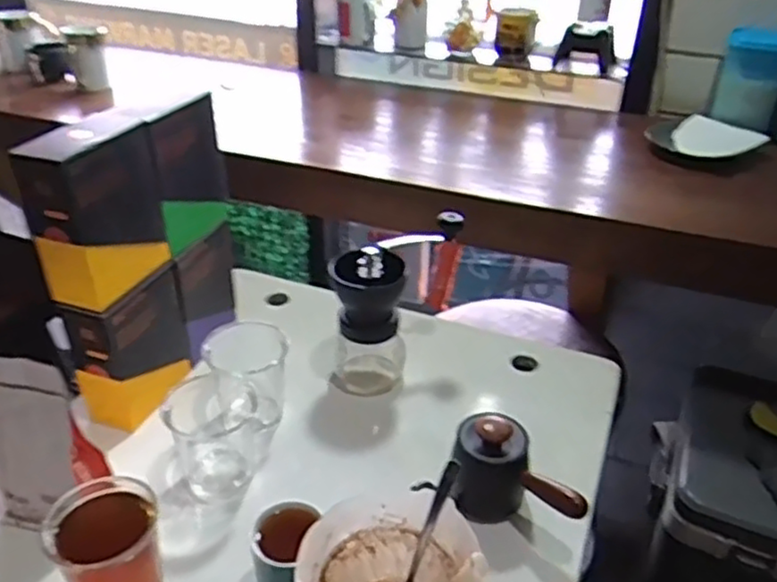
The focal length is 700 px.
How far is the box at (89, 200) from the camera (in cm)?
70.6
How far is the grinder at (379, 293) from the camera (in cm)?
85.7
